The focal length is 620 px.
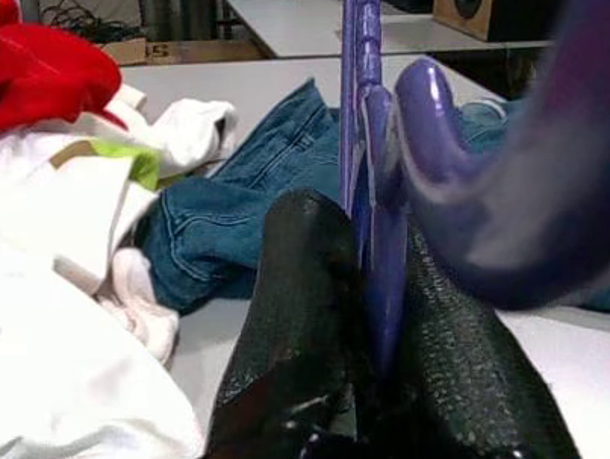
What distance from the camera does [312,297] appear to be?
2.58 inches

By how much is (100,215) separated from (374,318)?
0.264 metres

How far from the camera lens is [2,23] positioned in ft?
1.382

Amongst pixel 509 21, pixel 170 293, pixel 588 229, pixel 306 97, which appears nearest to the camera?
pixel 588 229

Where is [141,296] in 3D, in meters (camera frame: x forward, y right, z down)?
(0.315, -0.082, 0.033)

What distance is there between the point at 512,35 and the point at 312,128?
571mm

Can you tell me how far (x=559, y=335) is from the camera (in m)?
0.328

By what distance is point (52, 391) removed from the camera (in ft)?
0.671

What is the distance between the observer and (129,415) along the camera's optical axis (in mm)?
206

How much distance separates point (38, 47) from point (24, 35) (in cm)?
1.6

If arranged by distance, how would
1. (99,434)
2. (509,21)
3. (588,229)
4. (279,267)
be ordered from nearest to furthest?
(588,229) → (279,267) → (99,434) → (509,21)

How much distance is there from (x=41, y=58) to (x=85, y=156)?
3.83 inches

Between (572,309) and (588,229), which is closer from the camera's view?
(588,229)

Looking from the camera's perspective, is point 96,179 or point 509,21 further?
point 509,21

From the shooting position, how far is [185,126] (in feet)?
1.623

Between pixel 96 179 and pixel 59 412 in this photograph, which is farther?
pixel 96 179

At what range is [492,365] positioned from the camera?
6.1 cm

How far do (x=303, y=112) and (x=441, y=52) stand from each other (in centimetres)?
45.9

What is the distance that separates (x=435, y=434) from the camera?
5.9cm

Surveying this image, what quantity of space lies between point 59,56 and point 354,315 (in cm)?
39.2

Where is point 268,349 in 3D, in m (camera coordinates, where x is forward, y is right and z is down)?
(0.062, -0.004, 0.012)

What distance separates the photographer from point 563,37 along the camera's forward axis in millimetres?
47

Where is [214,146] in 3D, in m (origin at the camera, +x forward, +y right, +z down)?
(0.491, -0.072, -0.067)
